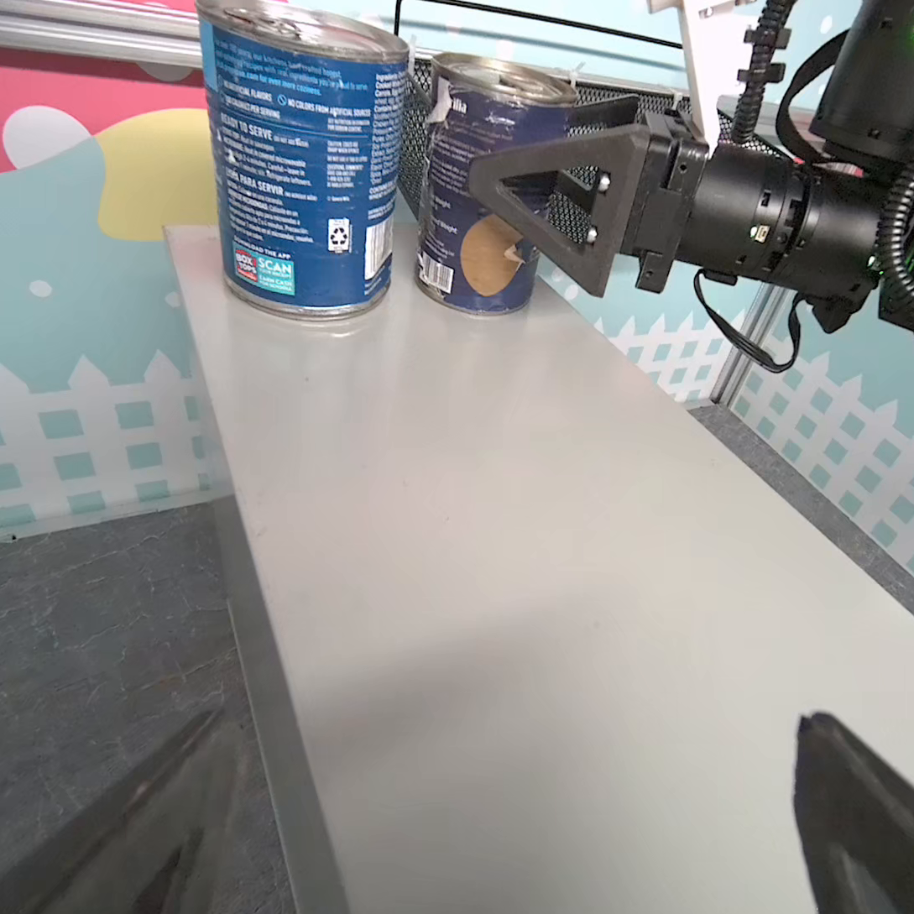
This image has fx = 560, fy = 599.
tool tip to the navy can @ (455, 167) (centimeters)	25.0
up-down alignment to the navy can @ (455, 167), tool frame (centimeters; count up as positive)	7.0
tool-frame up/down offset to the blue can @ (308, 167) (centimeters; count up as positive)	7.2
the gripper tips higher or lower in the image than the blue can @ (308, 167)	lower
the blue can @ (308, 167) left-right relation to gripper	left
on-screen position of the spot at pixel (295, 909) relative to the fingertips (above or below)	below
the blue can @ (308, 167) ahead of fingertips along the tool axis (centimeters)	19.4
